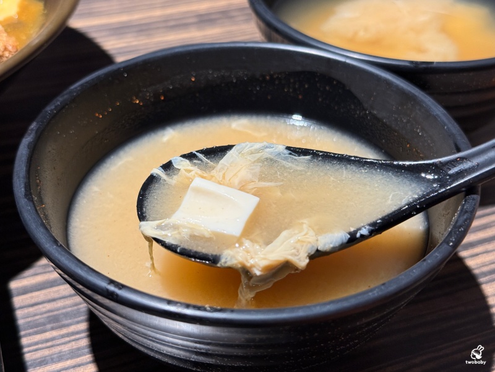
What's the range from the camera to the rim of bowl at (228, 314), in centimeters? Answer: 18.2
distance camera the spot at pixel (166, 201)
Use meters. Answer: 0.240
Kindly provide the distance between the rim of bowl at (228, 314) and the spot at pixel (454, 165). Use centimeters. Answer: 8.5
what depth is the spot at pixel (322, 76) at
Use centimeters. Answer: 27.3
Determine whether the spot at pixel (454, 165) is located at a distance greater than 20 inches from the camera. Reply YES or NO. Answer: NO
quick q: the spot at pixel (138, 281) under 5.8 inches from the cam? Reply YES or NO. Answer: NO
